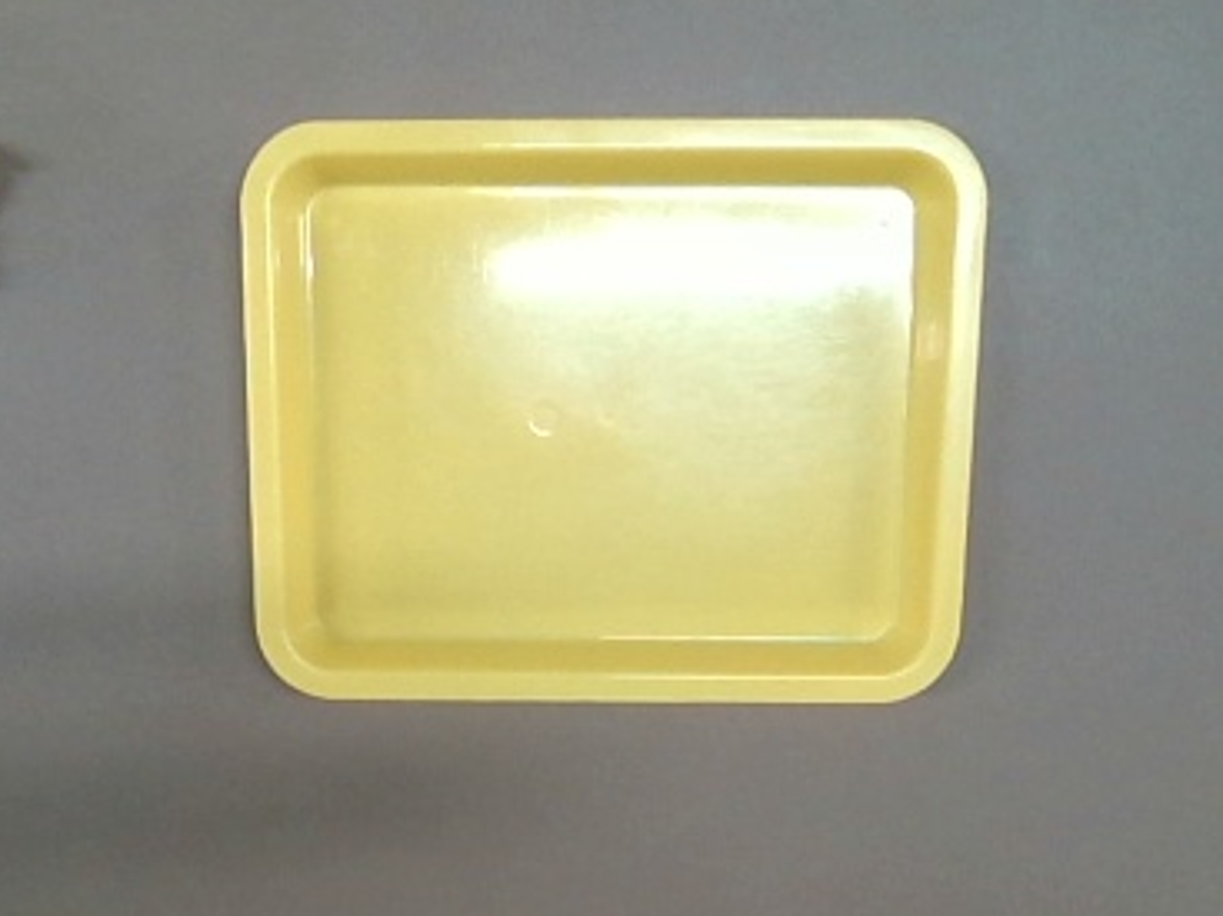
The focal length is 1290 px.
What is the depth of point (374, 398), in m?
0.62
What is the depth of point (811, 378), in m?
0.61
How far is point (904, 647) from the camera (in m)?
0.61
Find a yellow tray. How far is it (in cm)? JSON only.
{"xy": [614, 391], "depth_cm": 61.5}
